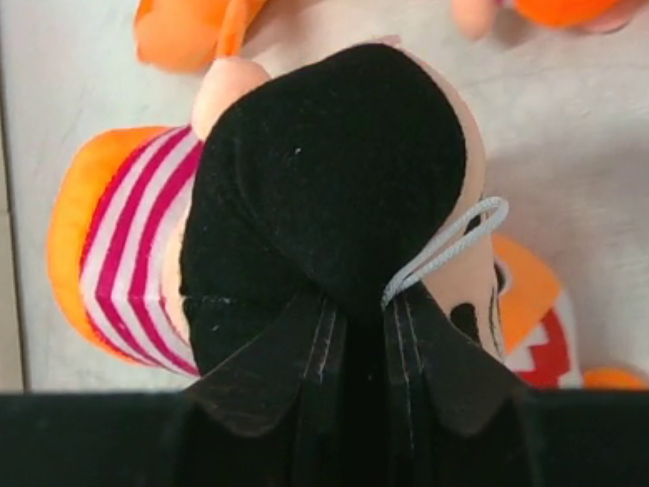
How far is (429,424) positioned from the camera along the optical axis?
0.063 metres

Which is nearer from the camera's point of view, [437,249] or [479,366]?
[479,366]

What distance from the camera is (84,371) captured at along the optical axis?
57.4 centimetres

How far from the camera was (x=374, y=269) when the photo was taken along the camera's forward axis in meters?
0.119

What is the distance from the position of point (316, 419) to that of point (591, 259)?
264 millimetres

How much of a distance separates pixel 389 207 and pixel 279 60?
0.326 meters

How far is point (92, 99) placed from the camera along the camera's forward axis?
553mm

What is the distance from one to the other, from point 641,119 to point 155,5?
29.8 centimetres

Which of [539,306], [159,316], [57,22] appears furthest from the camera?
[57,22]

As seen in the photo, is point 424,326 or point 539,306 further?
point 539,306

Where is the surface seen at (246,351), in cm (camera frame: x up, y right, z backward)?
(-1.5, -1.1, -9.6)

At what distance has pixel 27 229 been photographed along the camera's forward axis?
621 mm

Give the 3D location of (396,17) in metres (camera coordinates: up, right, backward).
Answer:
(0.130, 0.041, -0.369)

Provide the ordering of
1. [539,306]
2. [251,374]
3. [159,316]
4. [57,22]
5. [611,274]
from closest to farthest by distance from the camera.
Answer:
1. [251,374]
2. [159,316]
3. [539,306]
4. [611,274]
5. [57,22]

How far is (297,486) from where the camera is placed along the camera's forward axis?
0.071 meters

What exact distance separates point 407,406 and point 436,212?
51mm

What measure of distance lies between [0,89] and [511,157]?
52.2 centimetres

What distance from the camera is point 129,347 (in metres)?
0.205

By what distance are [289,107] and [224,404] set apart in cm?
7.6

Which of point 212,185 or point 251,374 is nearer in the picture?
point 251,374

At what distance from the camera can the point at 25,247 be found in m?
0.624

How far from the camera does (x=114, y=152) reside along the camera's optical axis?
208 mm

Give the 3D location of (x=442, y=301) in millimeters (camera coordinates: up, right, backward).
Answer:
(-11, 24, -131)
